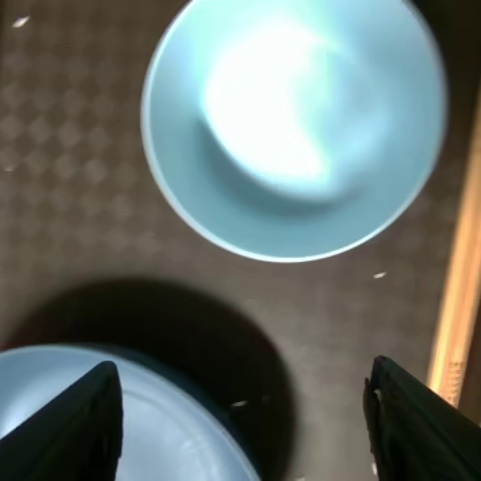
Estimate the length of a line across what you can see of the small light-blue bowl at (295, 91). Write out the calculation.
Real size: about 12.1 cm
Opposite edges: (142, 130), (444, 130)
Apparent size = 444 - 142 = 302 px
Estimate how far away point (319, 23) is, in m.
0.205
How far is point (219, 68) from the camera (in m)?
0.214
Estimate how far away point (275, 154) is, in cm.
22.3
